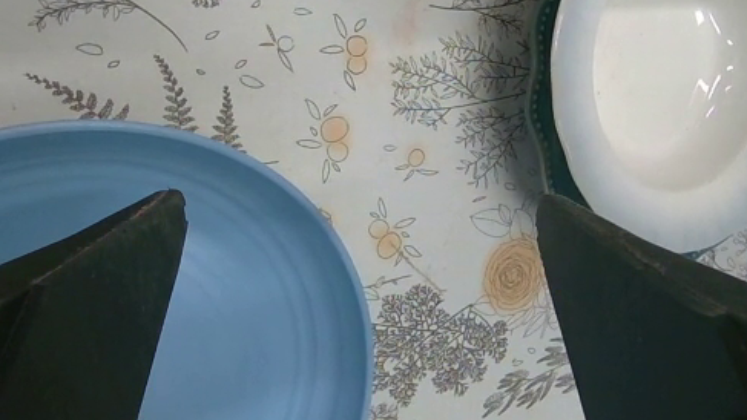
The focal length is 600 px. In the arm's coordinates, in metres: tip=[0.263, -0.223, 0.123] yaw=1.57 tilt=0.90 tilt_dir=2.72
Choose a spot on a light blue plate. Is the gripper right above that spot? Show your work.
Light blue plate: at (259, 383)
Where the gripper would land: (281, 177)
Offset right in the image ≈ -0.001 m
Offset up in the image ≈ -0.083 m
Image right, in the arm's axes = (cos(yaw), sin(yaw)) = (cos(1.57), sin(1.57)) = (0.001, 1.000)
Image up, in the arm's axes = (-sin(yaw), cos(yaw)) = (-1.000, 0.001)
Move = offset right · image right + offset up · image up = -0.001 · (0.001, 1.000) + (-0.083) · (-1.000, 0.001) = (0.083, -0.001) m
Target = tip + move = (0.263, -0.223) + (0.083, -0.001) = (0.346, -0.224) m
Distance to move = √(0.083² + (-0.001)²) = 0.083 m
Lined up (within 0.02 m)? 0.083 ≥ 0.02, so no
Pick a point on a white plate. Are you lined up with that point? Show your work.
White plate: at (686, 49)
Where the gripper would land: (281, 177)
Offset right in the image ≈ 0.232 m
Offset up in the image ≈ 0.051 m
Image right, in the arm's axes = (cos(yaw), sin(yaw)) = (cos(1.57), sin(1.57)) = (0.001, 1.000)
Image up, in the arm's axes = (-sin(yaw), cos(yaw)) = (-1.000, 0.001)
Move = offset right · image right + offset up · image up = 0.232 · (0.001, 1.000) + 0.051 · (-1.000, 0.001) = (-0.051, 0.232) m
Target = tip + move = (0.263, -0.223) + (-0.051, 0.232) = (0.212, 0.009) m
Distance to move = √((-0.051)² + 0.232²) = 0.238 m
Lined up (within 0.02 m)? 0.238 ≥ 0.02, so no
